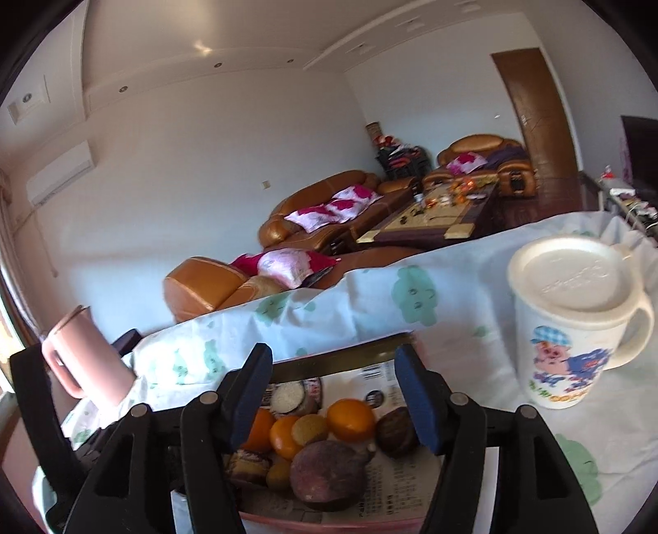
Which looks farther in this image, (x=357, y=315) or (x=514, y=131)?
(x=514, y=131)

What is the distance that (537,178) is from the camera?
2.37m

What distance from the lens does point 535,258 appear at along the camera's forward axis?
0.13m

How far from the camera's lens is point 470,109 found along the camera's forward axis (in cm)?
274.2

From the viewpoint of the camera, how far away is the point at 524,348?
0.12 meters

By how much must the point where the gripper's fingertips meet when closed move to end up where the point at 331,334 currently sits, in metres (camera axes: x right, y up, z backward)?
(-0.001, -0.016, -0.129)

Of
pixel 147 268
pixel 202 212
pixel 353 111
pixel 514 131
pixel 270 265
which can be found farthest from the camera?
pixel 353 111

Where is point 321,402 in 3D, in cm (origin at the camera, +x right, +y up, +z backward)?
(-1.0, -11.2, -21.9)

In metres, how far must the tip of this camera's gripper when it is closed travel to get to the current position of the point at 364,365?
0.11

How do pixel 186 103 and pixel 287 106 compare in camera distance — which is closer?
pixel 186 103

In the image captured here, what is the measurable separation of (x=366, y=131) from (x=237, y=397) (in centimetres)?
471.7

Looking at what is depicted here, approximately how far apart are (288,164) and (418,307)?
3.17 meters

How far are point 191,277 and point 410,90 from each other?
4201 millimetres

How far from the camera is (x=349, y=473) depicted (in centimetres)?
11.4

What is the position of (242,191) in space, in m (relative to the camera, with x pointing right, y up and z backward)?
(-1.000, 1.021, -2.554)

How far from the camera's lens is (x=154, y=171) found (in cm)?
186.5

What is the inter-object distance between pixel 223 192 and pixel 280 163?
2.798ft

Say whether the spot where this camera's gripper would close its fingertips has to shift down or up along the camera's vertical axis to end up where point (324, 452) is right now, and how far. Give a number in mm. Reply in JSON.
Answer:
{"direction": "down", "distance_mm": 64}

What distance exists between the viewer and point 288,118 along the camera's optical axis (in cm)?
288.7

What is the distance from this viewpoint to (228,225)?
2472 mm

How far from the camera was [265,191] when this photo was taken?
274.5 cm

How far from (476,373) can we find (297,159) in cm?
335.0

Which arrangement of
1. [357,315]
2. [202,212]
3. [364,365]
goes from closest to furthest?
[364,365], [357,315], [202,212]

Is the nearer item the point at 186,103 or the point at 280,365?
the point at 280,365

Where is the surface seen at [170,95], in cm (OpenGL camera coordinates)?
(-180.9, 210.3, -179.0)

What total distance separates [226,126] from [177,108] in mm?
660

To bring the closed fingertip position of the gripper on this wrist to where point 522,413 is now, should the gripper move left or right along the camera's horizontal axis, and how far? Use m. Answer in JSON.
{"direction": "right", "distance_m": 0.059}
